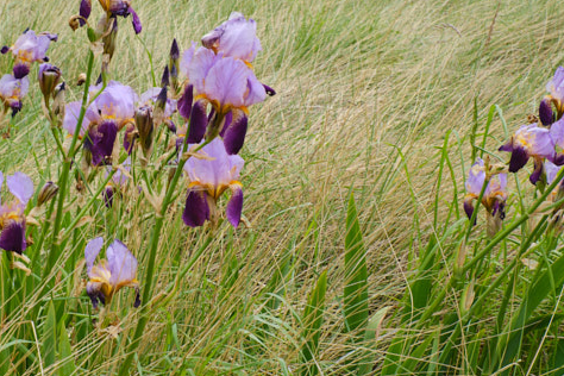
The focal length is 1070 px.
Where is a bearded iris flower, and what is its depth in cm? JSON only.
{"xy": [224, 92], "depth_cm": 126.8}
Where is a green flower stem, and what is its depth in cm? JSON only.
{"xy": [149, 279], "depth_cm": 139.1}
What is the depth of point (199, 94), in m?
1.277
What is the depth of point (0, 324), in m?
1.520
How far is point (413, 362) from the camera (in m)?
1.658
